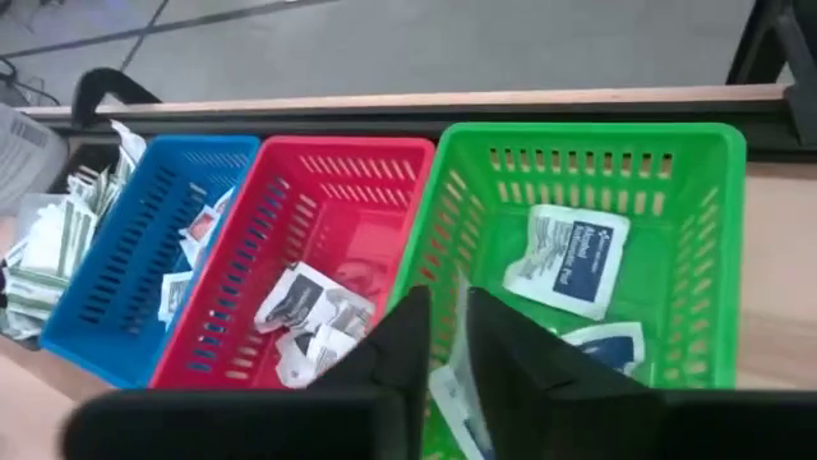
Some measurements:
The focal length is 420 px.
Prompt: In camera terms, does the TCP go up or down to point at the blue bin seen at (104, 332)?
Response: down

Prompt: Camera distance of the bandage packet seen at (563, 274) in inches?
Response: 7.7 inches

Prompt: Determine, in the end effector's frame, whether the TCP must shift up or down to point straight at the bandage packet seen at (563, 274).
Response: down

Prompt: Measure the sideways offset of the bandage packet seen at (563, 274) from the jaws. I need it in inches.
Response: 2.4 inches right

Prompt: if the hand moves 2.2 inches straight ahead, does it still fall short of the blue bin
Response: yes

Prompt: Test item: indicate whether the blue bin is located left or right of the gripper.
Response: left

